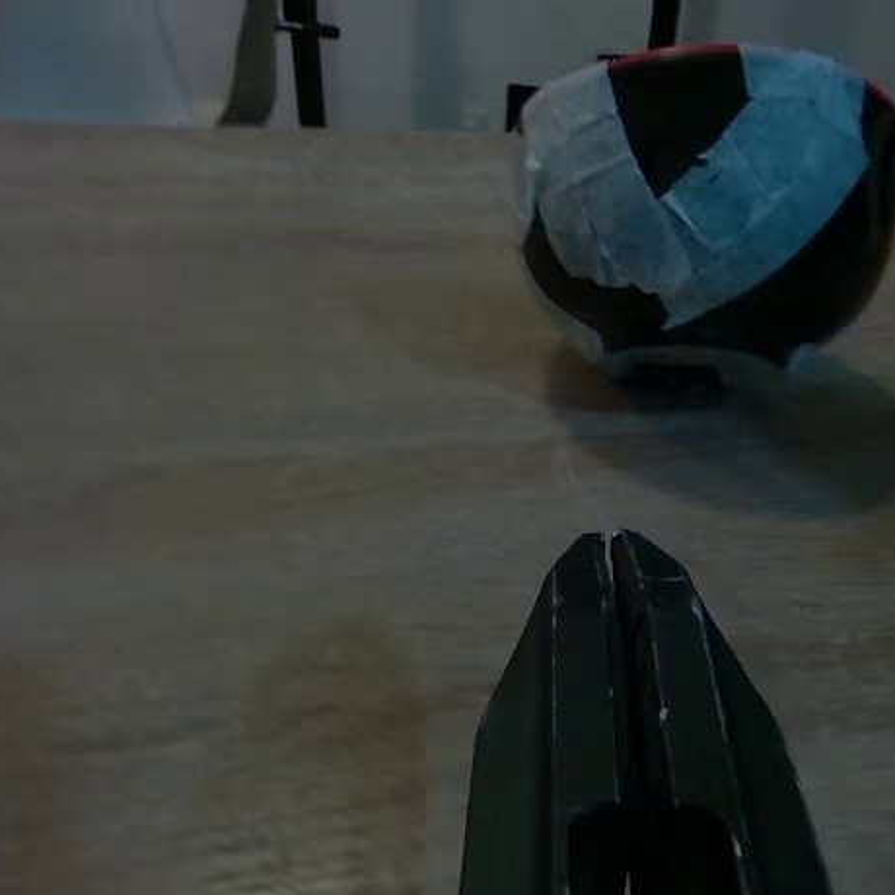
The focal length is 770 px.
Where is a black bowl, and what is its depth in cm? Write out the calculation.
Location: (709, 195)
Edge pixels: (705, 44), (724, 353)
Size in the image = √((724 − 705)² + (353 − 44)²) = 310 px
Real size ≈ 7.3 cm
Depth = focal length × real size / size in the image = 770 × 7.3 / 310 = 18.1 cm
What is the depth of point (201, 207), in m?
0.326
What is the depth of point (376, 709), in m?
0.126
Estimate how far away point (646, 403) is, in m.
0.210
